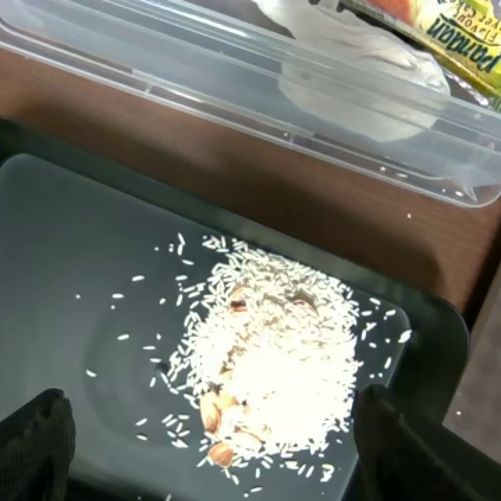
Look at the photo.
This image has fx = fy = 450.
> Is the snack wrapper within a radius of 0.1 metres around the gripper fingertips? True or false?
false
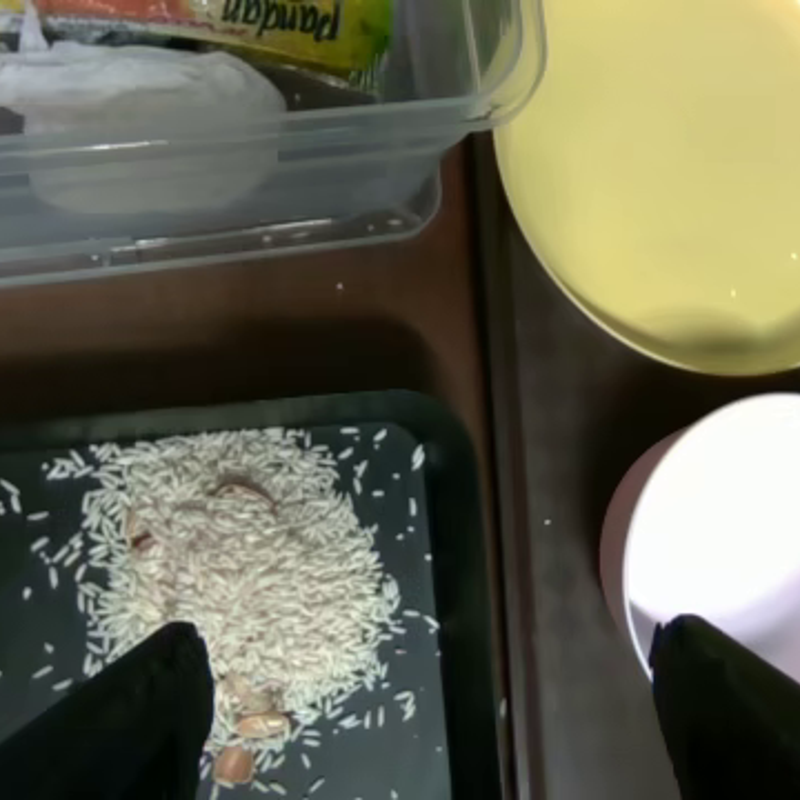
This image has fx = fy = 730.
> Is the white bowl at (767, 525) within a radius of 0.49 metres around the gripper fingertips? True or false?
true
